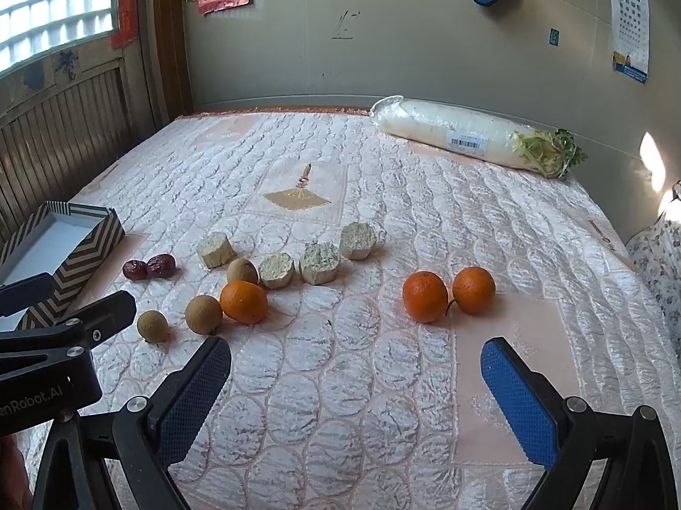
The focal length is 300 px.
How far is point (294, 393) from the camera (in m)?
0.16
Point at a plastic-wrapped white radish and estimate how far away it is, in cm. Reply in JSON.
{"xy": [463, 130], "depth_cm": 37.6}
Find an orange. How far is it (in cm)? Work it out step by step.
Location: (425, 295)
Endpoints: (425, 271), (425, 322)
Span in pixels = 322 - 271 = 51 px
Real span: about 3.4 cm
Distance from the camera = focal length * real span / span in pixels = 300 * 3.4 / 51 = 20.0 cm
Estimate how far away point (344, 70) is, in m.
0.67
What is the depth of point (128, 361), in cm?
16.3
